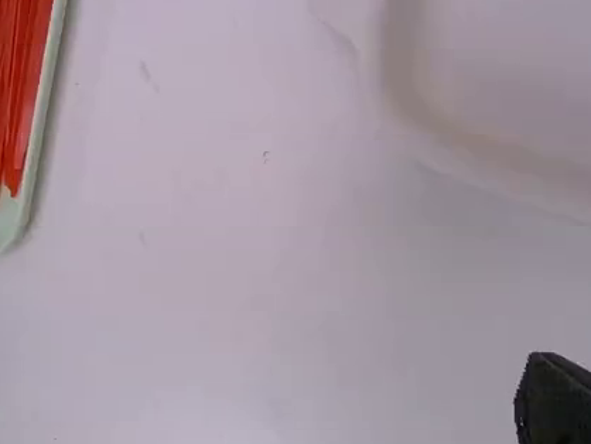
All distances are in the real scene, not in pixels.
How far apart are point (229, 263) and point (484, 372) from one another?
0.127 meters

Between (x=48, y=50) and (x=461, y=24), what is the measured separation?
20.3 cm

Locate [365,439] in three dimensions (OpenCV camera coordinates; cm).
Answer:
(3.3, 10.3, 27.4)

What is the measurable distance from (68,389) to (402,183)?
216 mm

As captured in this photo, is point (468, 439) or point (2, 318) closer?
point (468, 439)

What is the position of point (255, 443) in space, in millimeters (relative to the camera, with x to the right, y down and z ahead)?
(-21, 112, 288)

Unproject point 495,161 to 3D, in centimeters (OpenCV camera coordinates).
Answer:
(7.7, -2.4, 22.1)

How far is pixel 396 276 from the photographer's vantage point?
0.853ft

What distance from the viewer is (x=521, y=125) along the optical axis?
0.779ft

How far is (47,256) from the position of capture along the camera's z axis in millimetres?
301

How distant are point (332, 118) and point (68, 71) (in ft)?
0.472

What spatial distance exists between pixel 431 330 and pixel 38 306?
0.212m

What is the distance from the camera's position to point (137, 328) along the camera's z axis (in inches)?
11.58

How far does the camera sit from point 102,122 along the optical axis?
0.282 metres

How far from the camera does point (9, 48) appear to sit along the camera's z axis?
0.280 meters

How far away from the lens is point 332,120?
256 millimetres

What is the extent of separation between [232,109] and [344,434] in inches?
6.55

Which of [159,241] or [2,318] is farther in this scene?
[2,318]

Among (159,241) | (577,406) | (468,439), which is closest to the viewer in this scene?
(577,406)

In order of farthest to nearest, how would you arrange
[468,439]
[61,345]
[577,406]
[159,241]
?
[61,345] → [159,241] → [468,439] → [577,406]

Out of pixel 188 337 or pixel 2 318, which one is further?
pixel 2 318

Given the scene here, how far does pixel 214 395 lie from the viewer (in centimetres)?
28.9

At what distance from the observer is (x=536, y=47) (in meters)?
0.232
